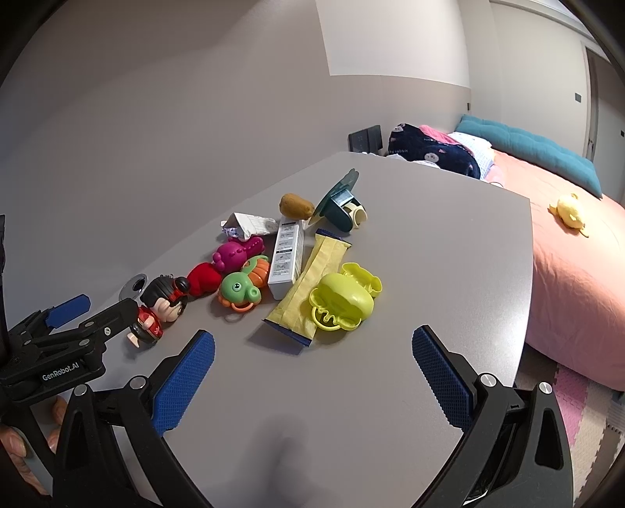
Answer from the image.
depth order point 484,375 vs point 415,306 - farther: point 415,306
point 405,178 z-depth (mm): 431
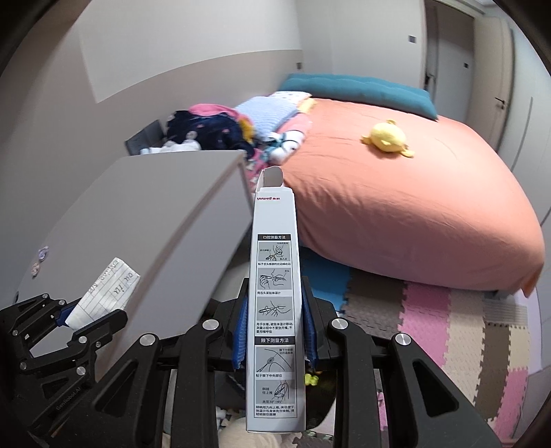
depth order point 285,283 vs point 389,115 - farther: point 389,115
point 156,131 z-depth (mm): 649
